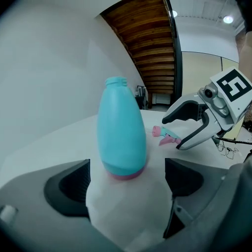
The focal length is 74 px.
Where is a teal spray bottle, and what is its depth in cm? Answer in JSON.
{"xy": [120, 132], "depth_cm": 8.7}
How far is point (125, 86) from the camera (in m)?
0.09
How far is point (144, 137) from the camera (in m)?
0.10
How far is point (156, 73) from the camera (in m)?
2.07
